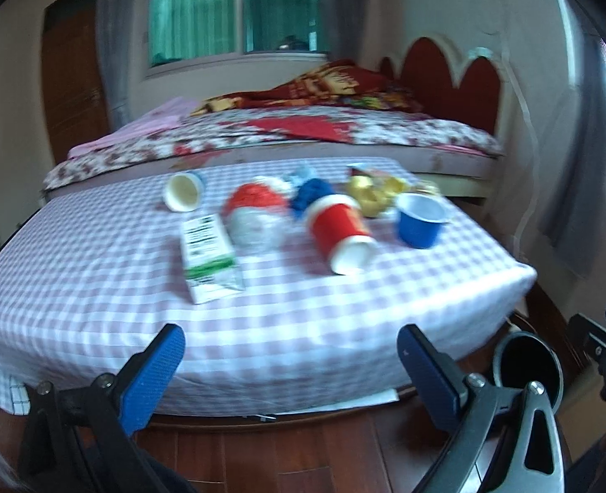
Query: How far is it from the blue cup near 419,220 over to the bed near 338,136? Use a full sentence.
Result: The bed near 338,136 lies at a distance from the blue cup near 419,220 of about 511 millimetres.
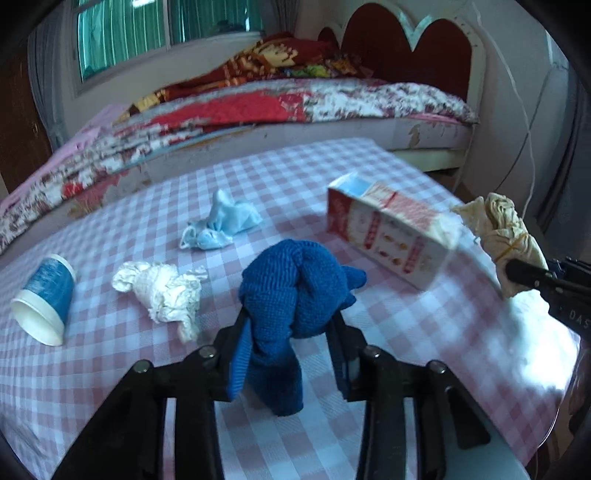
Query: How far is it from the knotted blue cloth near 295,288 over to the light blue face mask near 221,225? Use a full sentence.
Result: The light blue face mask near 221,225 lies at a distance from the knotted blue cloth near 295,288 of about 113 millimetres.
